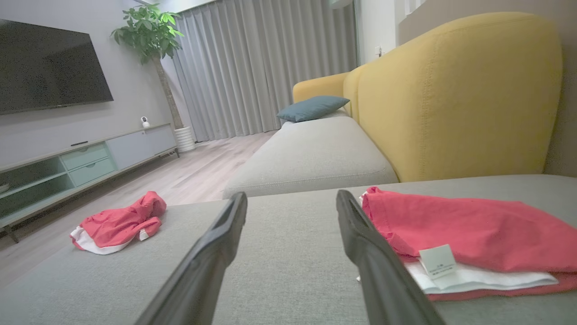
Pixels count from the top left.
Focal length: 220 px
Out of the surface at (138, 57) and the surface at (298, 164), the one further from the camera is the surface at (138, 57).
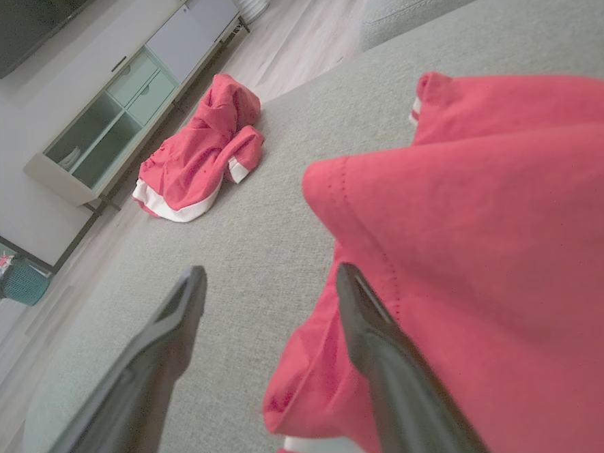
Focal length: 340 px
Out of the surface at (460, 176) and the surface at (210, 189), the one further from the camera is the surface at (210, 189).
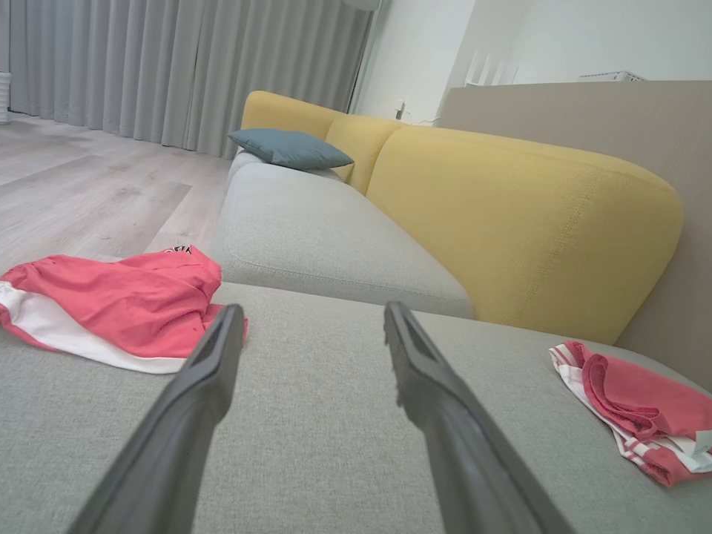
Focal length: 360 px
Out of the surface at (317, 124) and the surface at (303, 371), the one further from the camera is the surface at (317, 124).
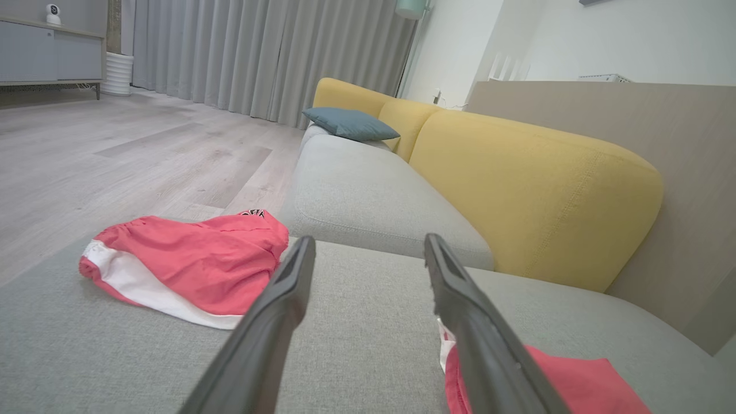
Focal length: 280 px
Out of the surface at (559, 262) and the surface at (481, 179), the one further from the camera is the surface at (481, 179).
